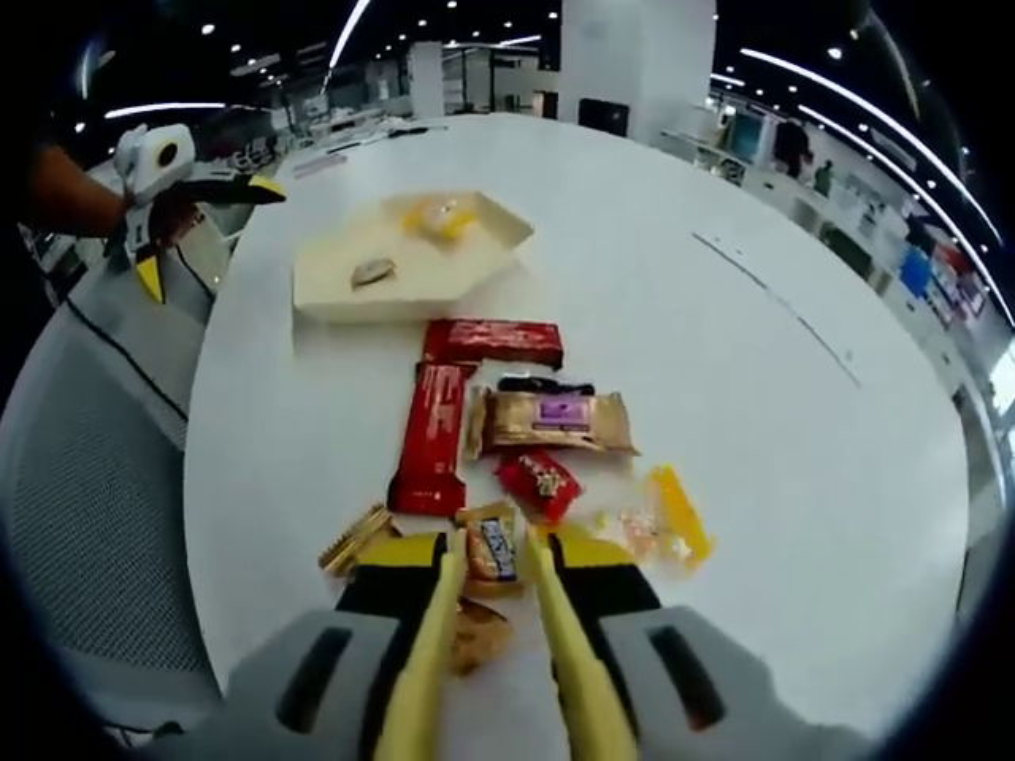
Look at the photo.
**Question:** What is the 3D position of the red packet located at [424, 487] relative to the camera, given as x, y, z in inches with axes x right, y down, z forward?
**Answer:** -1.4, 1.8, 5.7

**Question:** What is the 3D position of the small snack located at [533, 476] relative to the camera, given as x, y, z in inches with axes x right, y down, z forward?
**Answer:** 0.6, 1.5, 5.6

